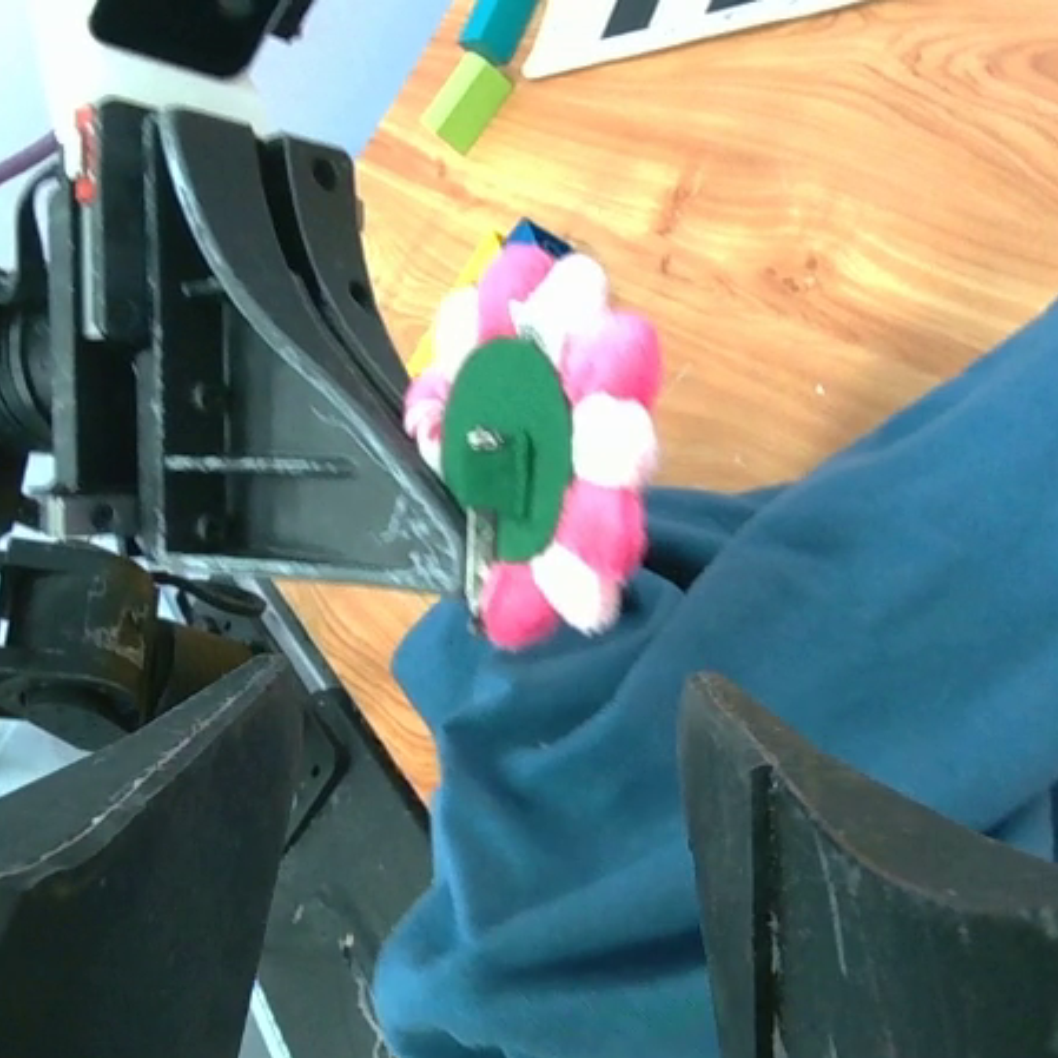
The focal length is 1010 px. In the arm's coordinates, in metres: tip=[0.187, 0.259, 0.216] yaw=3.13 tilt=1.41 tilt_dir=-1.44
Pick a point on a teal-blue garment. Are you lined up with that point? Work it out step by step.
Teal-blue garment: pixel (948, 594)
Where the gripper would land, going straight down: (980, 872)
Error right in the image ≈ 0.036 m (as if seen from straight overhead; perspective puts the point's pixel left of the landing spot)
Error up in the image ≈ 0.042 m
Image right, in the arm's axes = (cos(yaw), sin(yaw)) = (cos(3.13), sin(3.13)) = (-1.000, 0.012)
Image up, in the arm's axes = (-sin(yaw), cos(yaw)) = (-0.012, -1.000)
Move = error right · image right + error up · image up = 0.036 · (-1.000, 0.012) + 0.042 · (-0.012, -1.000) = (-0.037, -0.042) m
New position = tip + move = (0.187, 0.259) + (-0.037, -0.042) = (0.150, 0.217) m
Distance to move = √((-0.037)² + (-0.042)²) = 0.056 m
Lined up (within 0.02 m)? 0.056 ≥ 0.02, so no
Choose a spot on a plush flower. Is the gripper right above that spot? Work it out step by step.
Plush flower: pixel (538, 300)
Where the gripper would land, going straight down: (980, 872)
Error right in the image ≈ 0.012 m (as if seen from straight overhead; perspective puts the point's pixel left of the landing spot)
Error up in the image ≈ 0.065 m
Image right, in the arm's axes = (cos(yaw), sin(yaw)) = (cos(3.13), sin(3.13)) = (-1.000, 0.012)
Image up, in the arm's axes = (-sin(yaw), cos(yaw)) = (-0.012, -1.000)
Move = error right · image right + error up · image up = 0.012 · (-1.000, 0.012) + 0.065 · (-0.012, -1.000) = (-0.013, -0.065) m
New position = tip + move = (0.187, 0.259) + (-0.013, -0.065) = (0.174, 0.194) m
Distance to move = √((-0.013)² + (-0.065)²) = 0.066 m
Lined up (within 0.02 m)? 0.066 ≥ 0.02, so no
